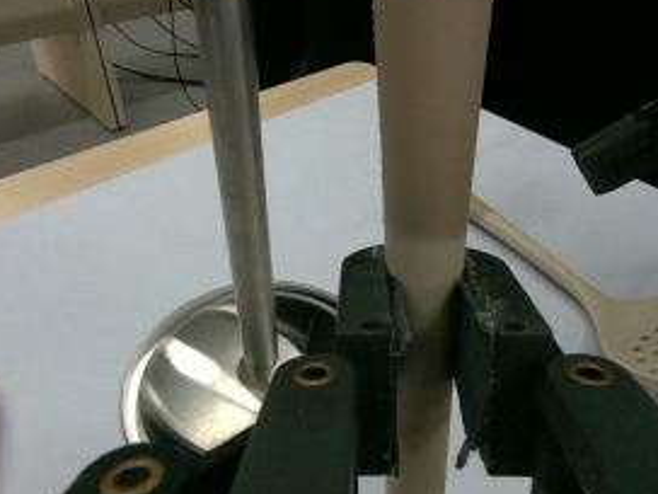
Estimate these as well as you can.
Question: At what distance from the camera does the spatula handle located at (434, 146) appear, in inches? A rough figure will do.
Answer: 3 inches.

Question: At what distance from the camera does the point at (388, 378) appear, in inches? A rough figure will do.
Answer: 3 inches.

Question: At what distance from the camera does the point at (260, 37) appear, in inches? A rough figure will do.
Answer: 62 inches.

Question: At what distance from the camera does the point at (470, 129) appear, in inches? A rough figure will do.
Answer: 3 inches.

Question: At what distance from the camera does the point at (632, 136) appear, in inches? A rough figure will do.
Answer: 11 inches.

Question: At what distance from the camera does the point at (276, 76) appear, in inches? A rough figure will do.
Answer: 65 inches.

